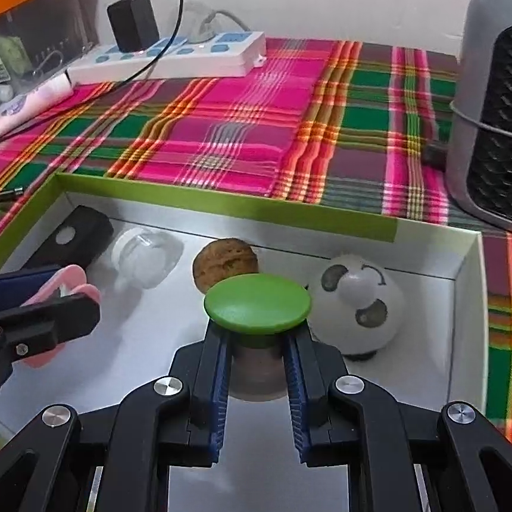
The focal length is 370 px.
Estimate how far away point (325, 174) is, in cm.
22.2
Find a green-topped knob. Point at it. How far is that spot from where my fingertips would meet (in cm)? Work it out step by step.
Where the fingertips would meet: at (256, 324), depth ≈ 12.9 cm
Green-topped knob: at (256, 303), depth ≈ 10.8 cm
Forward = object depth - fingertip depth = 10.8 - 12.9 = -2.1 cm
Right of the fingertips ≈ 0.0 cm
Down from the fingertips ≈ -1.3 cm
Distance = √(forward² + right² + down²) = √((-2.1)² + 0.0² + (-1.3)²) = 2.5 cm
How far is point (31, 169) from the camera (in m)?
0.29
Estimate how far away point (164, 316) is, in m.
0.17
